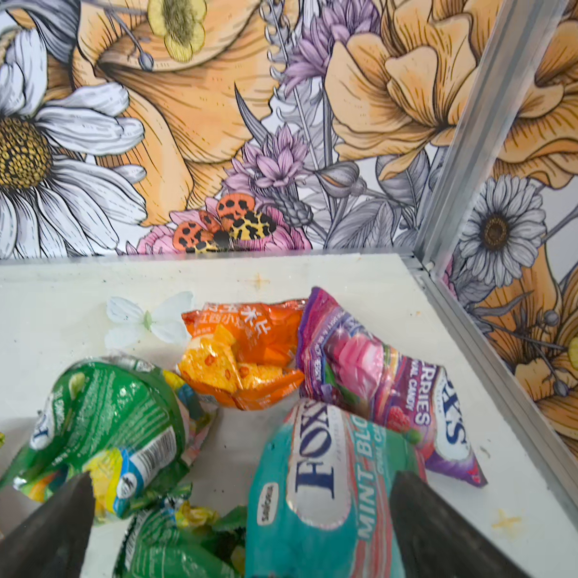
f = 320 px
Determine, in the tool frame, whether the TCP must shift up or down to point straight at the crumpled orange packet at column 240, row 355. For pointing at the crumpled orange packet at column 240, row 355, the required vertical shift in the gripper's frame is down.
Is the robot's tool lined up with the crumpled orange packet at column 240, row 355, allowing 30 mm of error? No.
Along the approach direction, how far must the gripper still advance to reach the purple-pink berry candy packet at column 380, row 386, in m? Roughly 0.113 m ahead of the tips.
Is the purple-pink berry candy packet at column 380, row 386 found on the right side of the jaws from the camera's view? Yes.
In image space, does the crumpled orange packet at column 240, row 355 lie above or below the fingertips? In the photo, the crumpled orange packet at column 240, row 355 is above the fingertips.
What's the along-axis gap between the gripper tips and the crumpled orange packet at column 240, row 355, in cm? About 14.4 cm along the axis.
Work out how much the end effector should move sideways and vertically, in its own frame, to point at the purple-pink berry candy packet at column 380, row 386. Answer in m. The gripper should go 0.097 m to the right and 0.058 m down.
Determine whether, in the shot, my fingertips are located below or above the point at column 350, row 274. In the shot, the fingertips are below the point at column 350, row 274.
